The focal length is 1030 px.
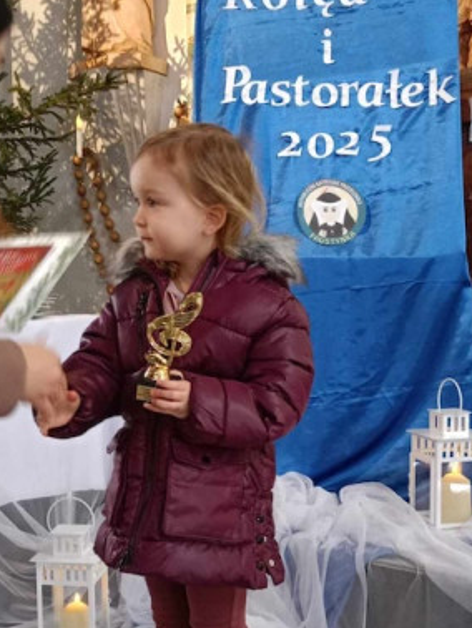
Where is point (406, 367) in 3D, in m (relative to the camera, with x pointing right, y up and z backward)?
(0.47, -0.15, -2.85)

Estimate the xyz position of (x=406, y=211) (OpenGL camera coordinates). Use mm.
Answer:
(465, 278, -2882)

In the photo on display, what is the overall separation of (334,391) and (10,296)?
6.08 feet

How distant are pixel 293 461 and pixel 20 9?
3.38m

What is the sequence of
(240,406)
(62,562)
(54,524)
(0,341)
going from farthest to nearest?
1. (54,524)
2. (62,562)
3. (240,406)
4. (0,341)

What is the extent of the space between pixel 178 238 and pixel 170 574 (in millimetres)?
534

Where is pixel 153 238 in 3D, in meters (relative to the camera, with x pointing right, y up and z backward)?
(-0.13, 0.12, -1.68)

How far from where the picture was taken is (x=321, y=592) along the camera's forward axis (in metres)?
2.22

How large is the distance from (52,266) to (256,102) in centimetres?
193

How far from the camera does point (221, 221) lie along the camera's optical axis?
66.7 inches

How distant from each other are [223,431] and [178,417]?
9 centimetres

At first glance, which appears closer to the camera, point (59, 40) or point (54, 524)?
point (54, 524)

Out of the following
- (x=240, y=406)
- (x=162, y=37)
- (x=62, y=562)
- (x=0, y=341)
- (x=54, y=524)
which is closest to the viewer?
(x=0, y=341)

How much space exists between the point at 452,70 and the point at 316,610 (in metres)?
1.55

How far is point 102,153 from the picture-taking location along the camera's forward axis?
5.03 metres

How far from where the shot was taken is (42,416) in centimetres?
150

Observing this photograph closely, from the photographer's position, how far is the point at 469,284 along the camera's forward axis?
2.83 meters

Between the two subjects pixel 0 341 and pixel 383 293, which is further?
pixel 383 293

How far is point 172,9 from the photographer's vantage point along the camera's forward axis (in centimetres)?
499

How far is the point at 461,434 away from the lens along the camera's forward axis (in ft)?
8.11

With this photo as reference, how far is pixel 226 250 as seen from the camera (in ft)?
5.64

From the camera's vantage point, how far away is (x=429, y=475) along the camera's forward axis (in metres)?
2.67

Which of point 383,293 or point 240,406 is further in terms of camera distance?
point 383,293
